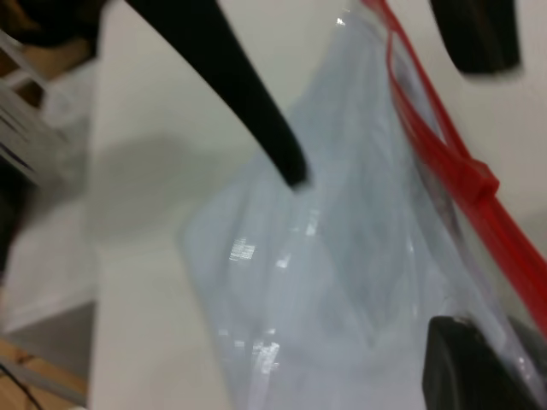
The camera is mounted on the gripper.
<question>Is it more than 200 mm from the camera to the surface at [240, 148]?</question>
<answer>Yes.</answer>
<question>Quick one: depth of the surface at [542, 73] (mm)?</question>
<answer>Close to 342 mm.</answer>
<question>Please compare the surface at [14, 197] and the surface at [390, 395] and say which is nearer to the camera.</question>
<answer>Looks like the surface at [390, 395].</answer>
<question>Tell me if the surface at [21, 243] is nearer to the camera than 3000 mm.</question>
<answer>Yes.</answer>
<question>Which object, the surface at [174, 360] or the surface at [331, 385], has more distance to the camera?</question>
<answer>The surface at [174, 360] is deeper.</answer>
